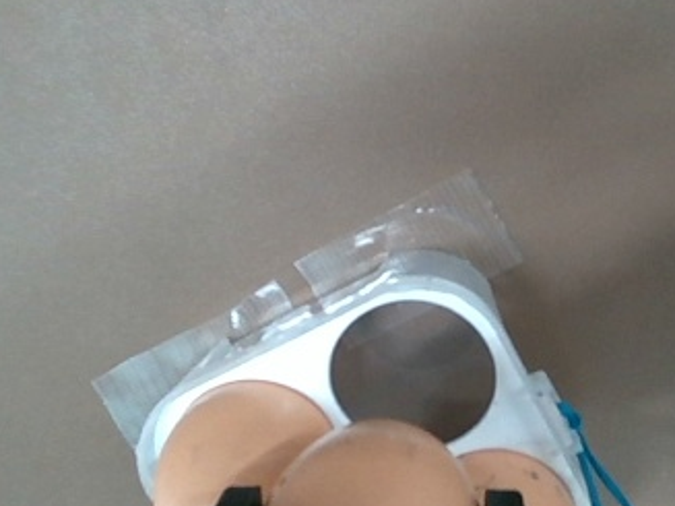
depth at the point at (281,147): 22.2 cm
the point at (498,333) ↔ the point at (170,273) distance: 9.8 cm
the point at (566,337) z-depth: 22.4 cm
